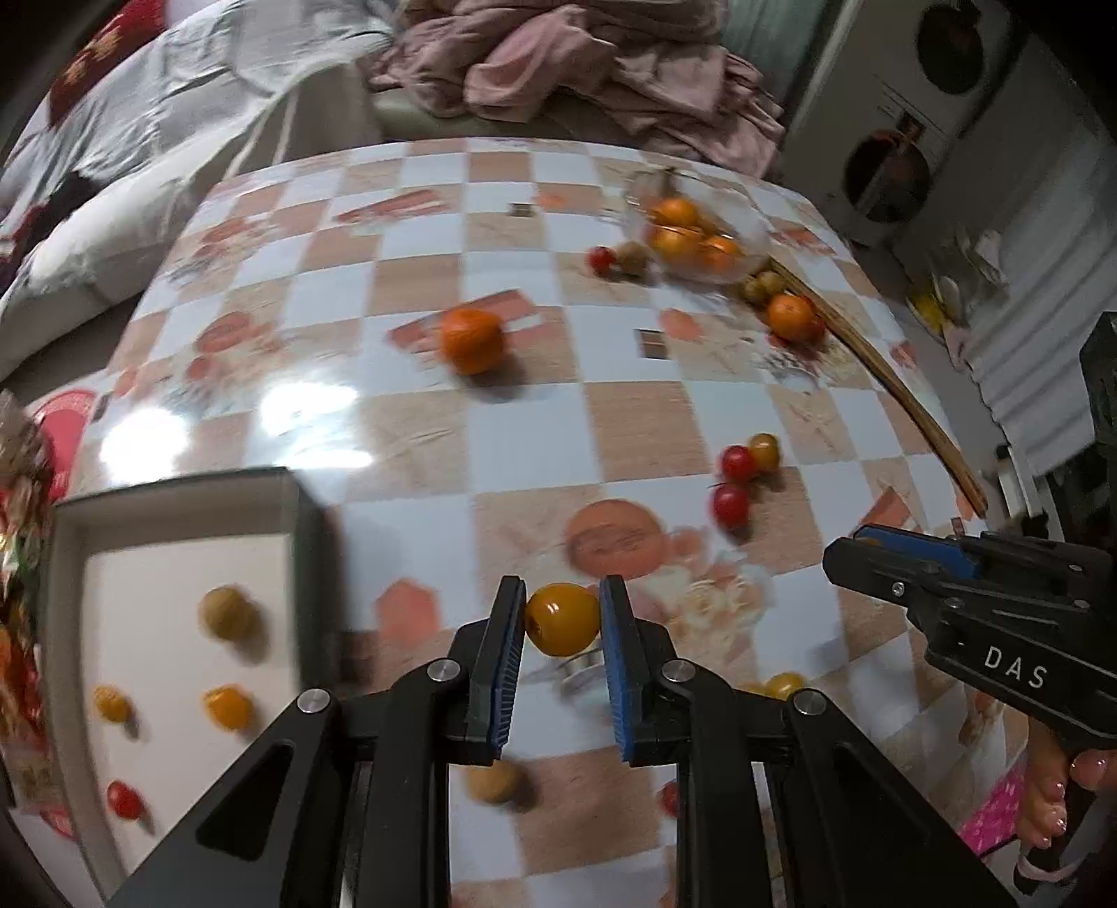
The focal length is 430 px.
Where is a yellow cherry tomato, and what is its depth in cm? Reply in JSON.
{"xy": [564, 616], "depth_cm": 11.1}
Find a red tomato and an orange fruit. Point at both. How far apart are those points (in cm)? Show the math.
Red tomato: at (731, 499), depth ≈ 20.7 cm
Orange fruit: at (471, 335), depth ≈ 21.2 cm
Difference in the image plane ≈ 15.8 cm
Depth difference = 21.2 - 20.7 = 0.5 cm
Straight-line distance = sqrt(difference in the image plane^2 + depth difference^2) = sqrt(15.8^2 + 0.5^2) = 15.8 cm
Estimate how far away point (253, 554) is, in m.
0.17
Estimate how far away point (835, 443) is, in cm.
26.0
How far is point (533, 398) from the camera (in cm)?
23.5
